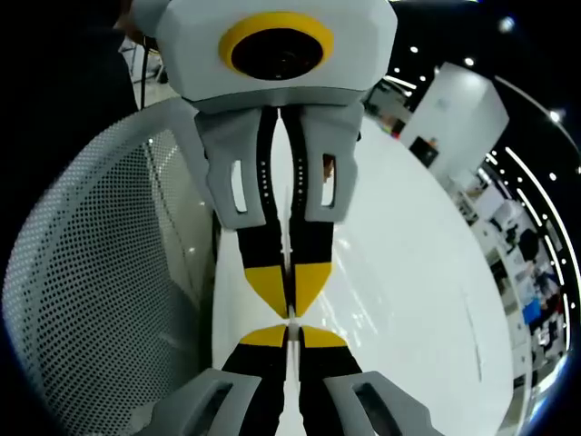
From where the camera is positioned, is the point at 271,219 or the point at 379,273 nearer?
the point at 271,219

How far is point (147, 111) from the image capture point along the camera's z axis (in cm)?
11.8

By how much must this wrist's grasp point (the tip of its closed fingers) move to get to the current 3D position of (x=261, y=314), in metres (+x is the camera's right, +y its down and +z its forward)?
(-0.042, 0.034, 0.065)

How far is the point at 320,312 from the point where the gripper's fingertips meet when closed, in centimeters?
10.1

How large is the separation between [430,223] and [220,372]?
2.168 ft

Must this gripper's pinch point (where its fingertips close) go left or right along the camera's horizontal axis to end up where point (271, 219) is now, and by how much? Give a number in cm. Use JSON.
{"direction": "left", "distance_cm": 2.2}

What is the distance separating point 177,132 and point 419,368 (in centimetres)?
47.5

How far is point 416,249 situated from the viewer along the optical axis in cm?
37.6

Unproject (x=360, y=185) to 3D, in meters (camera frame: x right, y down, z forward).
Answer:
(0.177, -0.117, 0.452)

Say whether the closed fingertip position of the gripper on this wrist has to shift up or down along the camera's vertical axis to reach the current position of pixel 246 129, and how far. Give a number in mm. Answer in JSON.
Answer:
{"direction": "up", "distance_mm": 106}

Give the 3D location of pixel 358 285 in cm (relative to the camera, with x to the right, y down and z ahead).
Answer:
(9.8, 7.7, 25.9)

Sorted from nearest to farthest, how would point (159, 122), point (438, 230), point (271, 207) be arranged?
point (271, 207), point (159, 122), point (438, 230)

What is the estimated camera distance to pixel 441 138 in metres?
1.674

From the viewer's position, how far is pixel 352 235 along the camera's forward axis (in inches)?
12.66

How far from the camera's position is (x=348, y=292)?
0.808ft

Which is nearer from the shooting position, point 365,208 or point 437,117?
point 365,208

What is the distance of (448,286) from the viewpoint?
0.341 meters

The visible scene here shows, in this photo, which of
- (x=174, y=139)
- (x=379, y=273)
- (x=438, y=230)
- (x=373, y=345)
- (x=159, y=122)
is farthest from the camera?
(x=438, y=230)

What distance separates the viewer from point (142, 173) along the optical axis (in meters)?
0.139

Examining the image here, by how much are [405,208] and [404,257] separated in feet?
0.689

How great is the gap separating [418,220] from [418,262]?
0.188 metres

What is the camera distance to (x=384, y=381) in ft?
0.152

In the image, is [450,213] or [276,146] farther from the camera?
[450,213]

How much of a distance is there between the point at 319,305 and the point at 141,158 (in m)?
0.255

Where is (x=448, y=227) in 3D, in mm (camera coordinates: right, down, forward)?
(617, -18, 568)

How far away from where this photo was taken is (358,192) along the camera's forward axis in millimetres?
424

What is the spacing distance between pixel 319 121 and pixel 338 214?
53 mm
